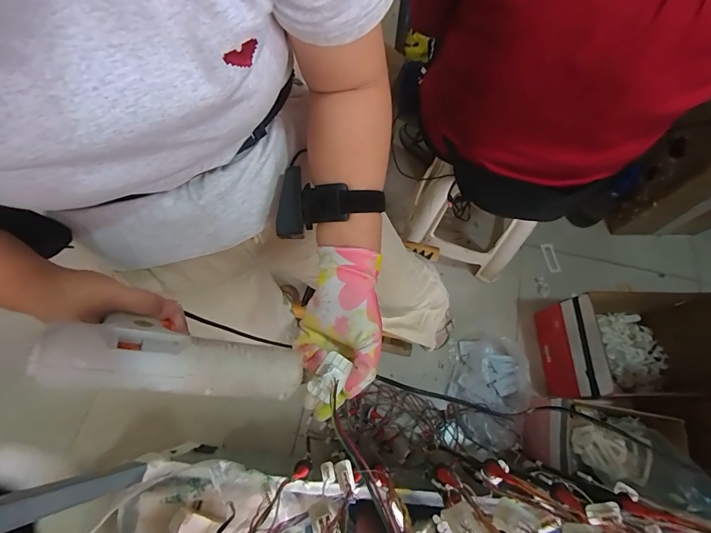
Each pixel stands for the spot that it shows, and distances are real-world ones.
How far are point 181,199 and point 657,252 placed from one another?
5.346 feet

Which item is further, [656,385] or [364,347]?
[656,385]

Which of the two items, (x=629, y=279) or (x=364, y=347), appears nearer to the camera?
(x=364, y=347)

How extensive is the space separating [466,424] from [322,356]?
84.2 centimetres

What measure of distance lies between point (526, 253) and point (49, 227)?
4.281 feet

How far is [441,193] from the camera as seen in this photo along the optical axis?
3.023 ft

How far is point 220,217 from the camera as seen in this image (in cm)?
35.3

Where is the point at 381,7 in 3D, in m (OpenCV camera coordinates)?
(0.017, -0.170, 0.233)

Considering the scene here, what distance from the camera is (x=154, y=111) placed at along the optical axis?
0.208 m

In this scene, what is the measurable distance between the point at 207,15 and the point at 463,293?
112.7 cm

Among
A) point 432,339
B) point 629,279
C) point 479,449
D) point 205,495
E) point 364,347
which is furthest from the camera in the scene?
point 629,279

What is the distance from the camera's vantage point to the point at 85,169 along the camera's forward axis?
0.233 metres

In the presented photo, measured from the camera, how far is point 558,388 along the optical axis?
40.86 inches

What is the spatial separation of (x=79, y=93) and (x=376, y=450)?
98.5cm

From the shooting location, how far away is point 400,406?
105.6 cm

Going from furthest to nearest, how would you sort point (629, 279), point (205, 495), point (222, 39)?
point (629, 279)
point (205, 495)
point (222, 39)

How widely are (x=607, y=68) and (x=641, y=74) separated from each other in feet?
0.116

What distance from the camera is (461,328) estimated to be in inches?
44.66

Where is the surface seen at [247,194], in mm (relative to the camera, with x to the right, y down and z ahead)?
(-112, -74, 364)

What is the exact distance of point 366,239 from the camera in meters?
0.340

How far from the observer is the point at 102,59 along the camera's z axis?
0.185 meters

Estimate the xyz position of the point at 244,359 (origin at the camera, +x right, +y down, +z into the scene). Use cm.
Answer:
(-8.3, 7.0, 26.6)

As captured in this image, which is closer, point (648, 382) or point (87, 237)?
point (87, 237)
